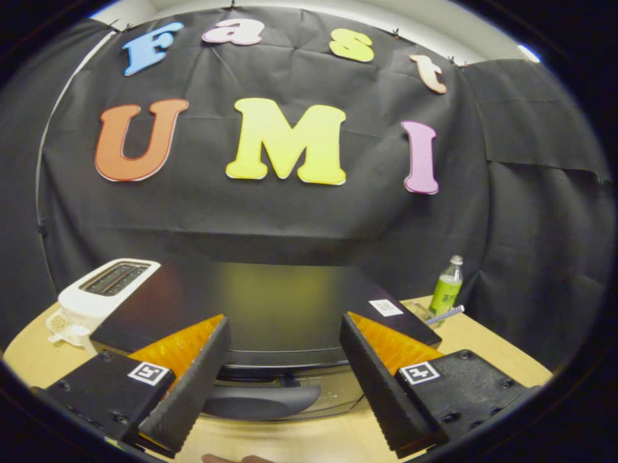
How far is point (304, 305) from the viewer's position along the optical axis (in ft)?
0.75

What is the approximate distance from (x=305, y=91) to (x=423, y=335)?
78.0 centimetres

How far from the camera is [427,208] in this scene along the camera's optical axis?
2.363 ft

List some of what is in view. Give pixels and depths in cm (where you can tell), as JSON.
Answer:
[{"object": "round wooden table", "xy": [317, 446]}, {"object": "white toaster", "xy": [105, 294], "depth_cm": 20.0}, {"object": "toaster oven", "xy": [269, 305], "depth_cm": 22.0}, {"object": "green bottle", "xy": [447, 287], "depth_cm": 41.9}]

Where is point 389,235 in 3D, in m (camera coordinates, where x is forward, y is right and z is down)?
(0.686, 0.254, 0.012)

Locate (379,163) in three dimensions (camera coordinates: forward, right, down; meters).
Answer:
(0.664, 0.226, -0.245)

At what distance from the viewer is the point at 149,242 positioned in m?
0.50

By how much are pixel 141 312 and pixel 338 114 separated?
75.1 cm

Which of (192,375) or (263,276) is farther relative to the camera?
(263,276)

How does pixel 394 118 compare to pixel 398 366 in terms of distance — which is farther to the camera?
pixel 394 118

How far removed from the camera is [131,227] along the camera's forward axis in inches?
18.83

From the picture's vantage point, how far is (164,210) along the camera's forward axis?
50.6cm

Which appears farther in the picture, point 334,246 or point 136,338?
point 334,246

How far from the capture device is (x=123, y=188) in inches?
18.20

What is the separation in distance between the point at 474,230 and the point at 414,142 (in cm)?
49.0

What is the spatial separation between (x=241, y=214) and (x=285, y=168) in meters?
0.19

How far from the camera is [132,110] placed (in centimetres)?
44.5

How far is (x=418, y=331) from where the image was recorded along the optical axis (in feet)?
0.61
